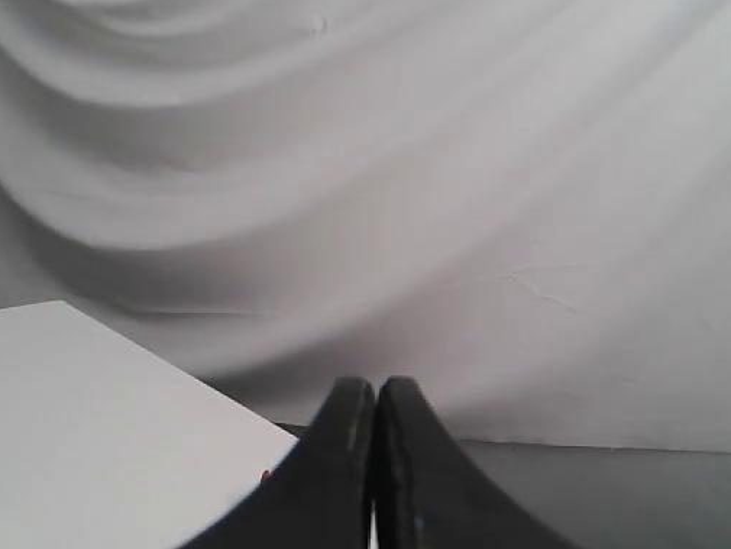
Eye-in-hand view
<question>Find the distance between the table at x=49, y=441 and the camera. Give it in mm.</question>
<answer>Looks like 757mm.</answer>
<question>Find the distance between the point at x=47, y=151 and the camera. Give it in mm.</question>
<answer>Looks like 1296mm.</answer>
<question>Find the distance between the point at x=442, y=312 and the camera. Give it in mm.</question>
<answer>Looks like 945mm.</answer>
